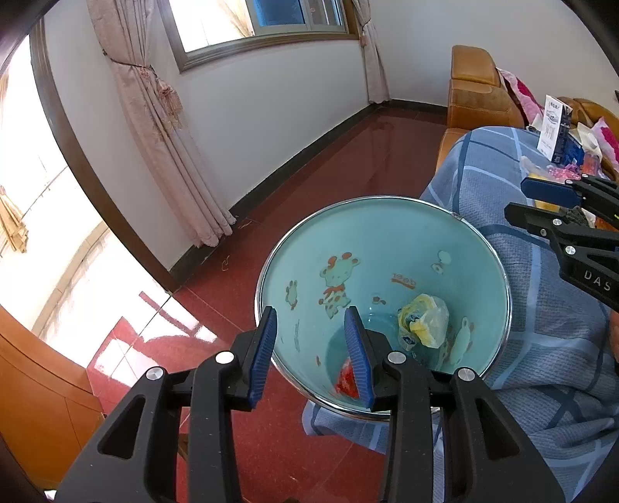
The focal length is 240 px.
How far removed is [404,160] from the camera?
1.471m

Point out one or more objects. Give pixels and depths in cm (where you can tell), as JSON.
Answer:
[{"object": "teal cartoon-printed bin", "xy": [387, 240], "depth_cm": 28.4}, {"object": "crumpled yellow-and-clear plastic bag", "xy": [424, 321]}]

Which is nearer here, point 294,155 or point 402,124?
point 294,155

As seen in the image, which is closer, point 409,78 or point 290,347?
point 290,347

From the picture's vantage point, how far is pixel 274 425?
62.9 centimetres

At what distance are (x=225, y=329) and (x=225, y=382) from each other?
2.977 ft

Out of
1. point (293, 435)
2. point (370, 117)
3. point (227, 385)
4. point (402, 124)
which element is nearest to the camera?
point (227, 385)

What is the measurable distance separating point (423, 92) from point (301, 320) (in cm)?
265.3

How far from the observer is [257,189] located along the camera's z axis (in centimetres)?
131.3

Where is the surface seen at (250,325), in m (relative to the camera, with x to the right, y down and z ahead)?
(-0.228, 0.276, 0.877)

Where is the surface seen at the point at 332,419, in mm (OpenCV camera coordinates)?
(33, 246, 293)

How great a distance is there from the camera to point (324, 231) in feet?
0.869

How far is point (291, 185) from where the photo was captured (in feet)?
4.805

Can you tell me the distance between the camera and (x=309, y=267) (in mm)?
275

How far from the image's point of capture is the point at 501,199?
203 millimetres

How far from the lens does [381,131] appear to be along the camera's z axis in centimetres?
184.6

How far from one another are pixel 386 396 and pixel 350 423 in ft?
1.009

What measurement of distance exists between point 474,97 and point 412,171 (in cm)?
67.2
